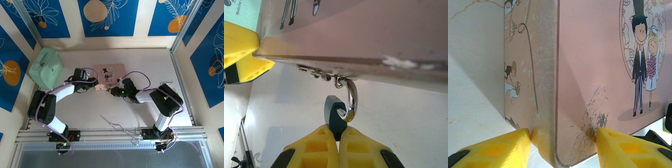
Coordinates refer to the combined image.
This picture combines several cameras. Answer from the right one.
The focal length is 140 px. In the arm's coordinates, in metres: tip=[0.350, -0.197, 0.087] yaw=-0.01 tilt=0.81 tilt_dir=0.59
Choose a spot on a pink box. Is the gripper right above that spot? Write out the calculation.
Pink box: at (588, 70)
Where the gripper would land: (562, 134)
Error right in the image ≈ 0.009 m
Error up in the image ≈ 0.043 m
Image right, in the arm's axes = (cos(yaw), sin(yaw)) = (cos(-0.01), sin(-0.01)) = (1.000, -0.010)
Image up, in the arm's axes = (-sin(yaw), cos(yaw)) = (0.010, 1.000)
Move = error right × image right + error up × image up = 0.009 × (1.000, -0.010) + 0.043 × (0.010, 1.000) = (0.009, 0.043) m
Target = tip + move = (0.350, -0.197) + (0.009, 0.043) = (0.359, -0.154) m
Length of the move = √(0.009² + 0.043²) = 0.044 m
Lined up (within 0.02 m)? 0.044 ≥ 0.02, so no
